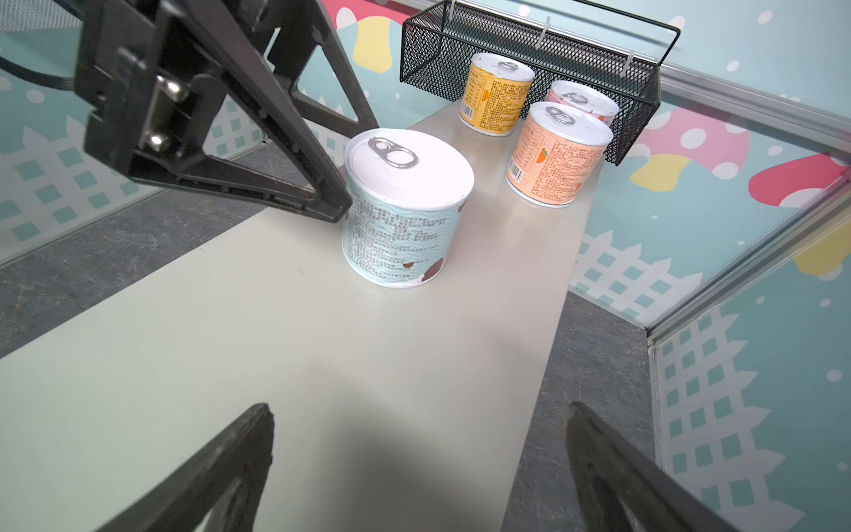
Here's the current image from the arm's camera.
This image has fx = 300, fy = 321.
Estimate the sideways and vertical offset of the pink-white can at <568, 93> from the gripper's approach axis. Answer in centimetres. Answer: It's 16.8 centimetres right and 8.8 centimetres up.
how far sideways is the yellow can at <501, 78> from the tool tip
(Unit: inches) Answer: Looks like 3.7 inches right.
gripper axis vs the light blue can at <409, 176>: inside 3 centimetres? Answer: No
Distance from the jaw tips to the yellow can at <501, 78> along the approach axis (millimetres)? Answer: Still 304 millimetres.
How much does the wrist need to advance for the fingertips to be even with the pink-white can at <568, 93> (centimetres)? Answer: 30.0 centimetres.
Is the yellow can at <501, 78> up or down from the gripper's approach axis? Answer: Go up.
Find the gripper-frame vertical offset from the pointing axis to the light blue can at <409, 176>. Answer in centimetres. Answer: Go 4.9 centimetres up.
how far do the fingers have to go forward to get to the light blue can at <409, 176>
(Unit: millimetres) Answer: 104 millimetres.
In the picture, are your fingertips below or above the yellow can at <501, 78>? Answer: The fingertips appear below the yellow can at <501, 78> in the picture.
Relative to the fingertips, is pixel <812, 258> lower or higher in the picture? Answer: Pixel <812, 258> is higher in the picture.
